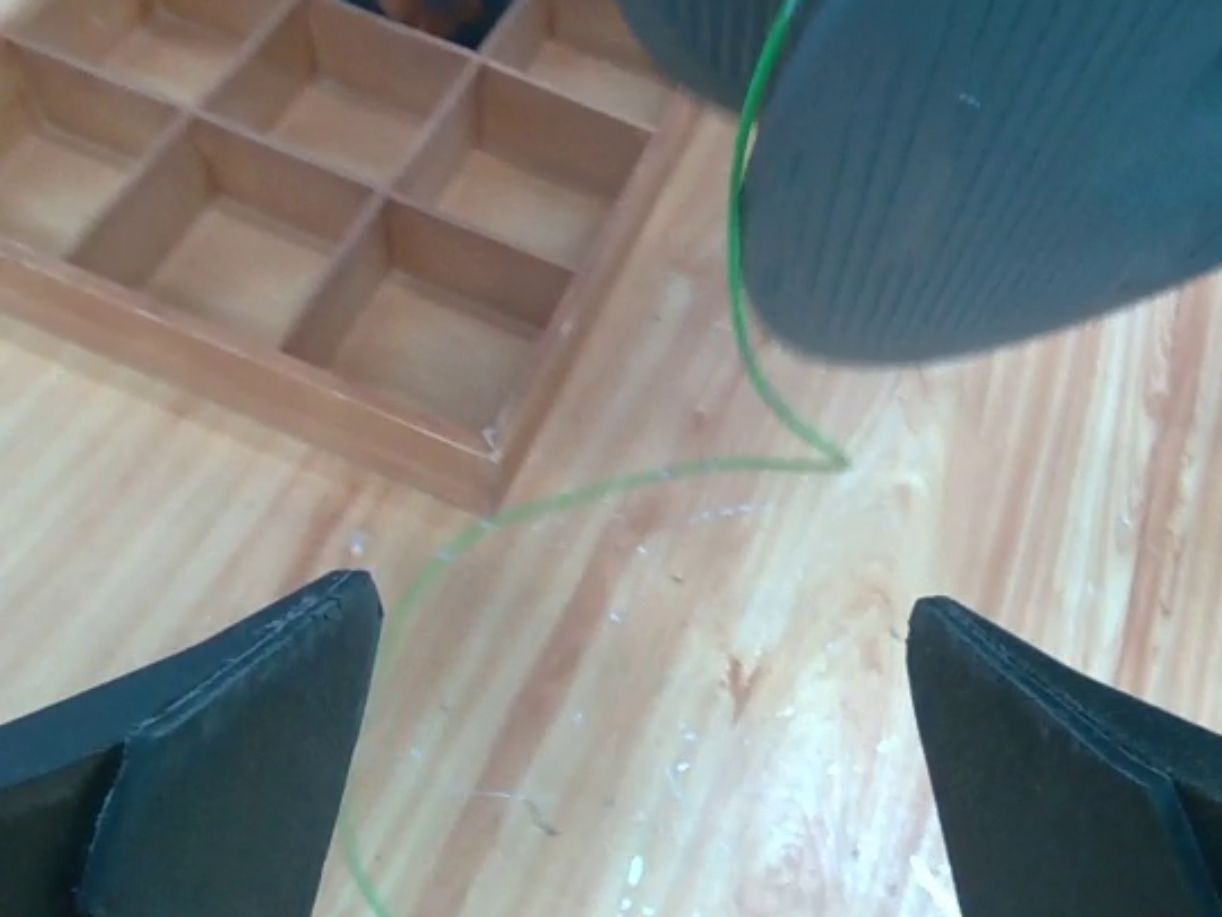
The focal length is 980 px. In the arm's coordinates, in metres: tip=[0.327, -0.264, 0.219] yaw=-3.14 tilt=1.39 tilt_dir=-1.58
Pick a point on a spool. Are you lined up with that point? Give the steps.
Spool: at (1073, 136)
Spot straight below the gripper: (582, 841)
Gap right in the image ≈ 0.056 m
Gap up in the image ≈ 0.054 m
Image right, in the arm's axes = (cos(yaw), sin(yaw)) = (cos(-3.14), sin(-3.14)) = (-1.000, -0.002)
Image up, in the arm's axes = (-sin(yaw), cos(yaw)) = (0.002, -1.000)
Move = gap right × image right + gap up × image up = 0.056 × (-1.000, -0.002) + 0.054 × (0.002, -1.000) = (-0.056, -0.054) m
New position = tip + move = (0.327, -0.264) + (-0.056, -0.054) = (0.271, -0.318) m
Length of the move = √((-0.056)² + (-0.054)²) = 0.078 m
Lined up (within 0.02 m)? 0.078 ≥ 0.02, so no
